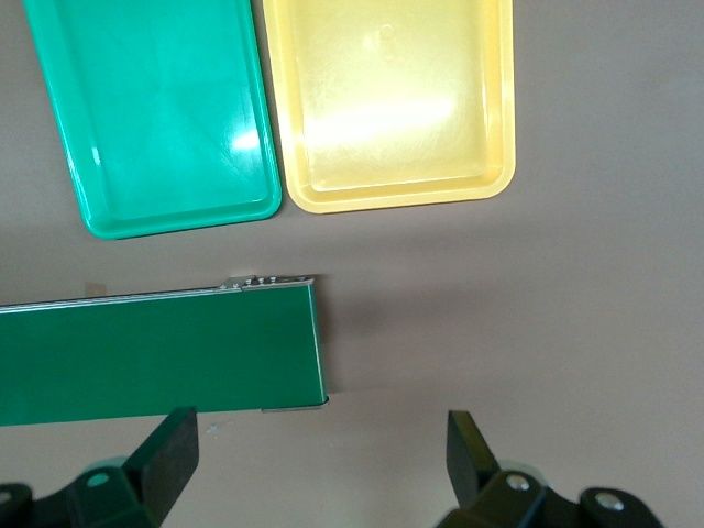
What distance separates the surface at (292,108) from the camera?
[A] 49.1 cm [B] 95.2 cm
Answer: [A] 49.1 cm
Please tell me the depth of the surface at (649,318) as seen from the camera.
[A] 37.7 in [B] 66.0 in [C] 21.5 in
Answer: [C] 21.5 in
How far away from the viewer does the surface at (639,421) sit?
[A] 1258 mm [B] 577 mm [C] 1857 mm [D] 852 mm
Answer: [B] 577 mm
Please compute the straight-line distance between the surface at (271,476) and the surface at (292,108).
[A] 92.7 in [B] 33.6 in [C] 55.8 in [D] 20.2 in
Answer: [D] 20.2 in
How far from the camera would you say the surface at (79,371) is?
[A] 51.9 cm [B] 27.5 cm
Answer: [A] 51.9 cm
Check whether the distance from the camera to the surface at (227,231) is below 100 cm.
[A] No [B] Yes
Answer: [B] Yes
